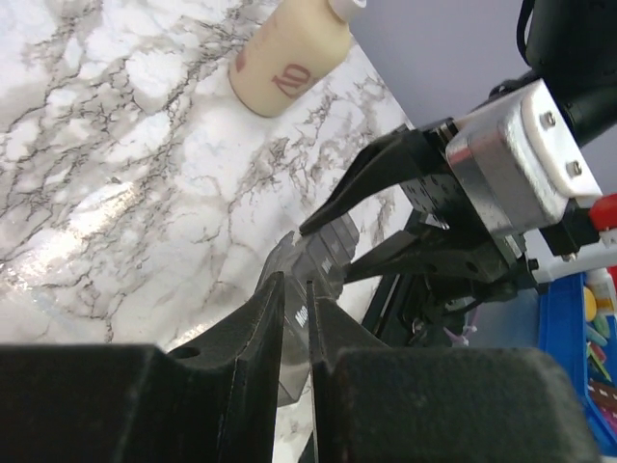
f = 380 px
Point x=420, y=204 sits 26.2 centimeters from the camera.
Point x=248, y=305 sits 11.0 centimeters from the camera.
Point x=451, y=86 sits 65.1 centimeters from the camera.
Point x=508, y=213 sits 13.7 centimeters from the camera.
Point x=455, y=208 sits 21.3 centimeters from the camera.
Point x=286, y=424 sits 33.1 centimeters from the camera.
